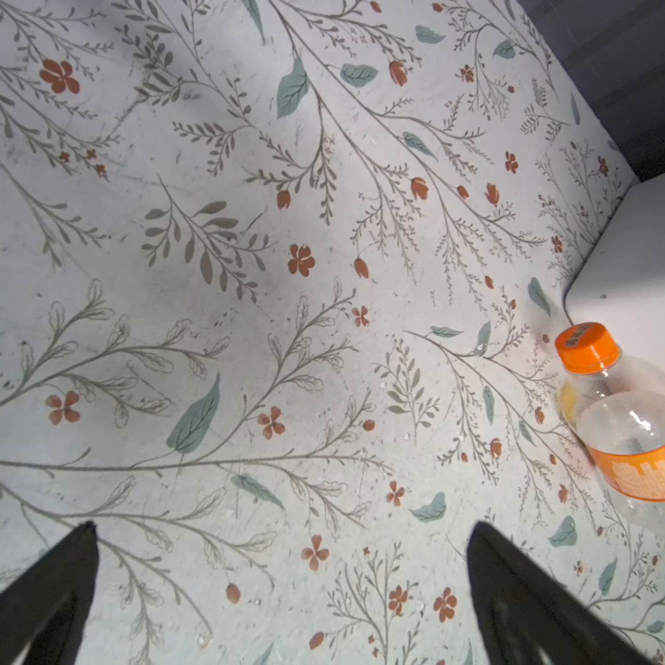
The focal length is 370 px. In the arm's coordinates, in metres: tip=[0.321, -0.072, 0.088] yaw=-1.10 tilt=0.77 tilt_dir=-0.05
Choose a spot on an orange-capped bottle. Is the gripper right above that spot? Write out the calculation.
Orange-capped bottle: pixel (622, 407)
Going straight down, the gripper lands at: (200, 490)
Error right in the image: about 0.270 m
Error up in the image: about 0.032 m
Image right, in the arm's axes = (cos(yaw), sin(yaw)) = (cos(-1.10), sin(-1.10)) = (0.454, -0.891)
Image up, in the arm's axes = (-sin(yaw), cos(yaw)) = (0.891, 0.454)
Move = error right * image right + error up * image up = 0.270 * (0.454, -0.891) + 0.032 * (0.891, 0.454) = (0.151, -0.226) m
New position = tip + move = (0.321, -0.072) + (0.151, -0.226) = (0.472, -0.298) m
Length of the move = sqrt(0.151^2 + (-0.226)^2) = 0.272 m
Lined up (within 0.02 m)? 0.272 >= 0.02, so no
